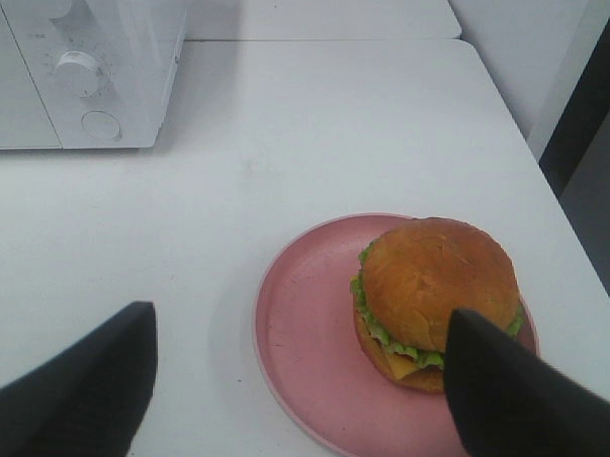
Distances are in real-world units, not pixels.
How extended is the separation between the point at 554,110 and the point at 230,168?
0.364m

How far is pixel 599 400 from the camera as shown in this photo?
0.080 metres

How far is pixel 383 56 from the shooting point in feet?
2.190

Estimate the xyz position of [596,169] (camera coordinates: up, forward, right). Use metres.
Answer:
(0.134, 1.147, 0.658)

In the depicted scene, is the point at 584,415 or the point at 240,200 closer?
the point at 584,415

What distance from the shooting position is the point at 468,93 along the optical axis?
2.012 ft

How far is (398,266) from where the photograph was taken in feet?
1.074

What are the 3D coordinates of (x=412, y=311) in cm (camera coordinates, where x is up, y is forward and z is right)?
(-5.2, 31.5, 6.6)

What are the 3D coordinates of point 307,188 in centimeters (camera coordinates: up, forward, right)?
(4.0, 50.4, 0.2)

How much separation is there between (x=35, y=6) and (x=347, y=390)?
373 millimetres

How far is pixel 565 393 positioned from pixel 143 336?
0.079m

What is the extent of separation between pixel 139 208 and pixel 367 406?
0.913 ft

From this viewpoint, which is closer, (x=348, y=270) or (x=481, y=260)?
(x=481, y=260)

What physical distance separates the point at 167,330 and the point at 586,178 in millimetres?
1109

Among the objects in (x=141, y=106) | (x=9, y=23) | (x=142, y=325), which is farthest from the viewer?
(x=141, y=106)

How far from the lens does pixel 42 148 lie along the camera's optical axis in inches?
20.22

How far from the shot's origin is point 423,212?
483 millimetres

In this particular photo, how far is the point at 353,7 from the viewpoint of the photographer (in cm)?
75.4

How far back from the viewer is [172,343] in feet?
1.290

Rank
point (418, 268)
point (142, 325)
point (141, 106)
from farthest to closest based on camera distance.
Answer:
point (141, 106) > point (418, 268) > point (142, 325)

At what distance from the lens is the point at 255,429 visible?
0.352m

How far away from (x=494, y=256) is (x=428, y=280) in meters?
0.051

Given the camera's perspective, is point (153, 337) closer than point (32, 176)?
Yes
